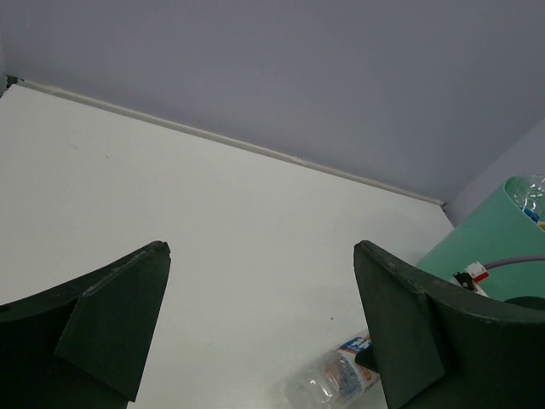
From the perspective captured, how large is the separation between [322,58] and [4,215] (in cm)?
59.2

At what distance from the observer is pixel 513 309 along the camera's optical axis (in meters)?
0.074

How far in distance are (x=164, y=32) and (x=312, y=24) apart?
0.889 ft

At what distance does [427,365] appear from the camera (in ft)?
0.274

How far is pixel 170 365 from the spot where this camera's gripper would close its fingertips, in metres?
0.315

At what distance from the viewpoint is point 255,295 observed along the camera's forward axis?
0.506m

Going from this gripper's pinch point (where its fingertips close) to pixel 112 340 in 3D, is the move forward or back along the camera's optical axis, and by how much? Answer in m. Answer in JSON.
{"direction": "back", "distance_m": 0.053}

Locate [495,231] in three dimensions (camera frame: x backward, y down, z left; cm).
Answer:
(-54.4, 3.6, -36.3)

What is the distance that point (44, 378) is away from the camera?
0.224 feet

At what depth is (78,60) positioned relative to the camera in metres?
0.605

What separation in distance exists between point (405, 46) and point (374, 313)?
0.697 meters

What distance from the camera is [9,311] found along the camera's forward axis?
2.82 inches

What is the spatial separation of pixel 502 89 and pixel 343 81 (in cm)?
39.7

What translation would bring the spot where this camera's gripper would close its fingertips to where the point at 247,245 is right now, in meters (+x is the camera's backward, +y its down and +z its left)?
(-0.417, 0.046, 0.041)

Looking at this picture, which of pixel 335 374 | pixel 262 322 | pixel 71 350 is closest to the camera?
pixel 71 350

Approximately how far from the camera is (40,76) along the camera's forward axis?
2.020 ft

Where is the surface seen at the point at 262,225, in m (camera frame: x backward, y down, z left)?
(-0.614, 0.029, 0.023)

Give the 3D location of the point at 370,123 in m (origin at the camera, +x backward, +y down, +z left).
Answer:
(-0.792, -0.205, -0.226)

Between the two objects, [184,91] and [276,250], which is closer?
[276,250]

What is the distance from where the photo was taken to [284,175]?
0.753 m

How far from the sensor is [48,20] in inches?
21.87

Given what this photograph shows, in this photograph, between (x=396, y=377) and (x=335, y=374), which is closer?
(x=396, y=377)

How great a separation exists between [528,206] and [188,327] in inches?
24.31

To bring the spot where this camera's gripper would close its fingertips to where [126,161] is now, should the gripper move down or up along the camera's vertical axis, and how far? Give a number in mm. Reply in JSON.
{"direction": "up", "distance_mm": 99}

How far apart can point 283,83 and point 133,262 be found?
647mm

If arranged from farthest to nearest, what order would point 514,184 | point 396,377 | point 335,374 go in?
point 514,184 > point 335,374 > point 396,377

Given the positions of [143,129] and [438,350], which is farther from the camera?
[143,129]
